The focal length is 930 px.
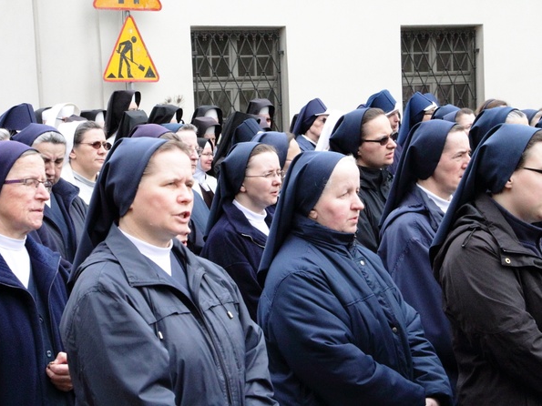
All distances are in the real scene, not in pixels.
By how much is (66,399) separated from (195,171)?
3.84 metres

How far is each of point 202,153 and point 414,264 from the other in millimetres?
3544

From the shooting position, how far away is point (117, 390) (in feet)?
9.59

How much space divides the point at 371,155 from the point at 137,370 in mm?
3557

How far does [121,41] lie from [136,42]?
17 centimetres

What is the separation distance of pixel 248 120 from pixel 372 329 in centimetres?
492

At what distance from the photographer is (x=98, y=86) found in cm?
1160

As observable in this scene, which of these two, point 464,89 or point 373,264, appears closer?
point 373,264

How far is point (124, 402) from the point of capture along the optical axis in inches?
115

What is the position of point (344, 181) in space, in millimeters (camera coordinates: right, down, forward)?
(329, -95, 4139)

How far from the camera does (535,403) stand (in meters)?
3.69

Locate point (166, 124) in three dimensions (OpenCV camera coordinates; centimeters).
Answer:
(-92, -69, 814)

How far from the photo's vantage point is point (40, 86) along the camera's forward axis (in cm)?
1149

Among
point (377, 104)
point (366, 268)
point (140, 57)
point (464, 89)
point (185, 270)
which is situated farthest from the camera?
point (464, 89)

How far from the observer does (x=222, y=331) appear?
3.26m

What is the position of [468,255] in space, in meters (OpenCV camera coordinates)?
(0.81, 0.21, 3.79)

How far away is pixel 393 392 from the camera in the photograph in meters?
3.82

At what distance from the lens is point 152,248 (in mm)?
3295

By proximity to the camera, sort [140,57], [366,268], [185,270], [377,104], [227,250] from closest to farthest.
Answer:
1. [185,270]
2. [366,268]
3. [227,250]
4. [377,104]
5. [140,57]

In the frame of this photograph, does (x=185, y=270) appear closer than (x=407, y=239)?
Yes

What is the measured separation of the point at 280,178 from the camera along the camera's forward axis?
18.7 feet

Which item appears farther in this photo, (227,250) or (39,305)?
(227,250)

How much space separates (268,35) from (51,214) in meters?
7.58
